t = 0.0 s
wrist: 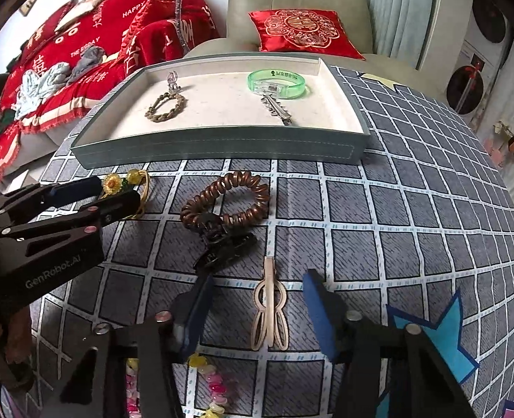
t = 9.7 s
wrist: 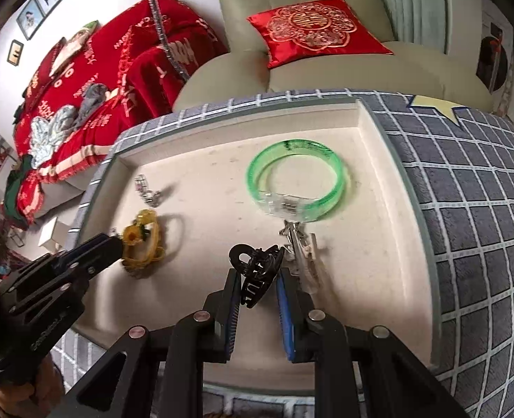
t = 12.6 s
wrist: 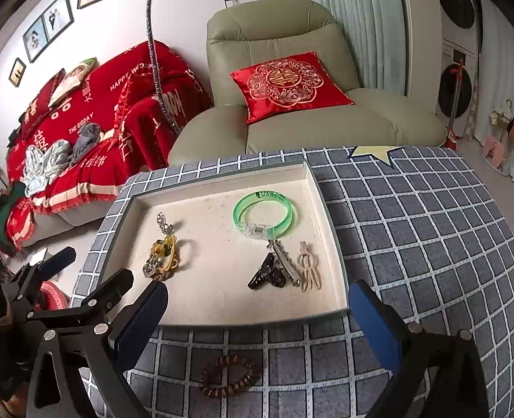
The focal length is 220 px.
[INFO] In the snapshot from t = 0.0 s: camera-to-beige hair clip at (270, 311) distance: 0.113m
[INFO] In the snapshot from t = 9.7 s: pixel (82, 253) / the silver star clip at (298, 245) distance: 0.160m
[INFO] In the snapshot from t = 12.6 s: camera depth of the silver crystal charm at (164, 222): 0.279m
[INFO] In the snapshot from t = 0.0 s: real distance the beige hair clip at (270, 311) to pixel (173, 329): 0.061m
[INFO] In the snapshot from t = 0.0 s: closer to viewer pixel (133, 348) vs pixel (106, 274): pixel (133, 348)
